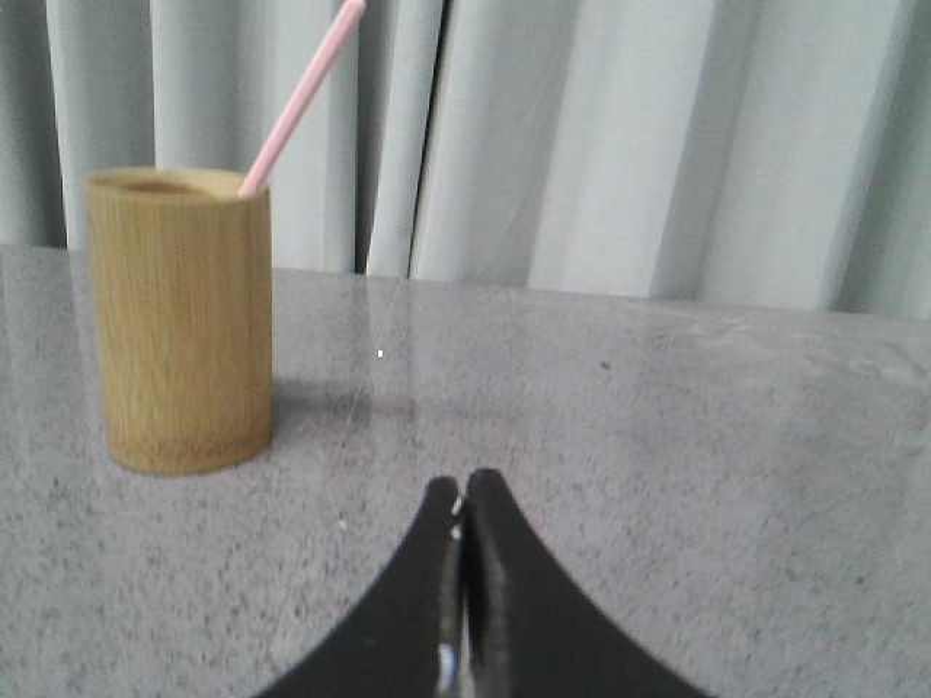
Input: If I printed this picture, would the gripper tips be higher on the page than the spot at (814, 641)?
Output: Yes.
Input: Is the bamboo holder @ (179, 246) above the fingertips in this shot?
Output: Yes.
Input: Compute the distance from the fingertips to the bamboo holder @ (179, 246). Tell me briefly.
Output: Approximately 23.0 centimetres.
